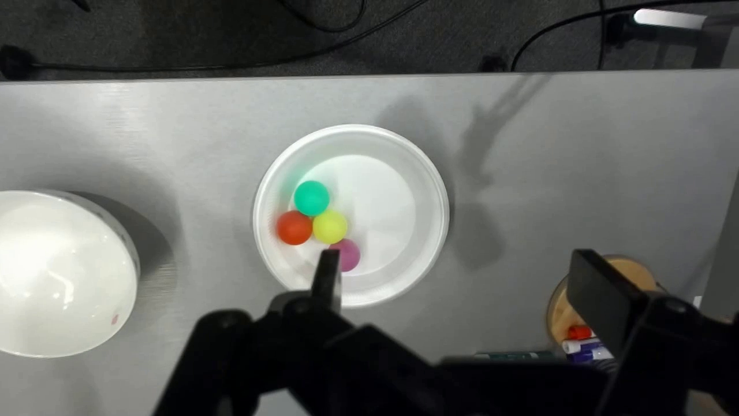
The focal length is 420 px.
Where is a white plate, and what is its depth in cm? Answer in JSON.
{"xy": [381, 178], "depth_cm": 49.1}
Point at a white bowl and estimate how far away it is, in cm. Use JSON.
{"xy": [67, 252], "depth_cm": 45.7}
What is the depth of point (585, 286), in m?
0.147
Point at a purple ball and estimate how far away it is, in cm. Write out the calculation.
Position in the image: (350, 262)
Opposite edges: (340, 241), (354, 267)
Apparent span = sqrt((354 - 340)^2 + (267 - 241)^2) = 30 px
True span: about 3.4 cm
Depth = focal length * true span / apparent span = 420 * 3.4 / 30 = 47.6 cm
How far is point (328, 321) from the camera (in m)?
0.110
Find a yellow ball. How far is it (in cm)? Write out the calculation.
Position in the image: (329, 223)
Opposite edges: (315, 236), (344, 218)
Apparent span = sqrt((344 - 315)^2 + (236 - 218)^2) = 34 px
True span: about 3.9 cm
Depth = focal length * true span / apparent span = 420 * 3.9 / 34 = 48.2 cm
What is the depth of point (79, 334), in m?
0.443
